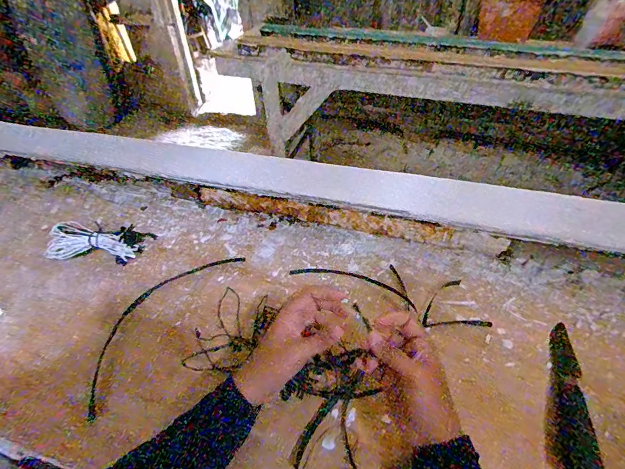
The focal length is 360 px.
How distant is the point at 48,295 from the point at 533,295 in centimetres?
72.2

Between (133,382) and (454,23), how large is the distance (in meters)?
2.08

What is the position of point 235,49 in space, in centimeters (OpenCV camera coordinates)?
(-30.2, -72.5, 141.1)

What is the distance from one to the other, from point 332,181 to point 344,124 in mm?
783

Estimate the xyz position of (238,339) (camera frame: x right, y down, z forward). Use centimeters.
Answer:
(-9.9, 14.1, 48.4)

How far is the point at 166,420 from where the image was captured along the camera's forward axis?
1.325 feet

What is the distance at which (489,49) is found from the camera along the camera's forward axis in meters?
1.29

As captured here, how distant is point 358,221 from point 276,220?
158mm

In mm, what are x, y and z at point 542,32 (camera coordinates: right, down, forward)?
(972, -856, 1524)

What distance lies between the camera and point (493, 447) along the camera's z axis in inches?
15.44

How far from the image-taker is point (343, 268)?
1.922 feet

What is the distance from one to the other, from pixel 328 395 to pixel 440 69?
4.112 ft

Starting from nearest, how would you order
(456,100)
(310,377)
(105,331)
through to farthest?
(310,377)
(105,331)
(456,100)

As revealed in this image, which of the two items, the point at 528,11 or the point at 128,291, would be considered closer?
the point at 128,291

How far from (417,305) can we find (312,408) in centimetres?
21.0

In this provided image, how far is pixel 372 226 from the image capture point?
61.8cm

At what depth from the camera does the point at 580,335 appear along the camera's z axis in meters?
0.48

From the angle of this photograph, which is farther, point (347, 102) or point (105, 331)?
point (347, 102)

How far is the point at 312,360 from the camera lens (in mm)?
441

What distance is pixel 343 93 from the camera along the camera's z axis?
4.771 feet

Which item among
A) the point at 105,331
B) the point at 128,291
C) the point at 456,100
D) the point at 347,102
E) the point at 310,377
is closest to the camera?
the point at 310,377

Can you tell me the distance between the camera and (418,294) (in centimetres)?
53.4
